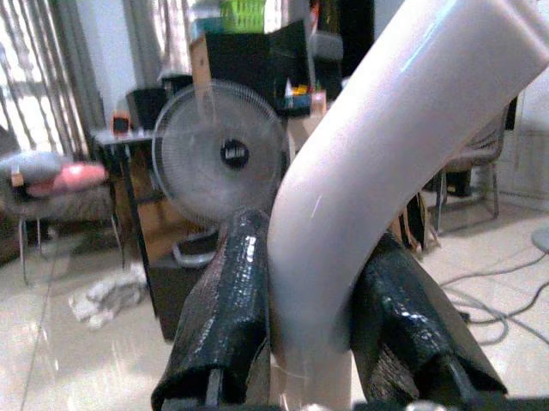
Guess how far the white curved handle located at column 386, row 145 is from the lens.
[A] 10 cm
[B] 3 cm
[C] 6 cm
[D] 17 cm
C
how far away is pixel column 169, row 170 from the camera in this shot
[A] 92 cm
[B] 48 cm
A
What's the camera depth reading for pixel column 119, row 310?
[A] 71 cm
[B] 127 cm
B
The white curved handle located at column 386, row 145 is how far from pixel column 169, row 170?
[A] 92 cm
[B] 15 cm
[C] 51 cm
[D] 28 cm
A
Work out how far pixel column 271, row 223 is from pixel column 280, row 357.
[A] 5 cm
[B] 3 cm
B
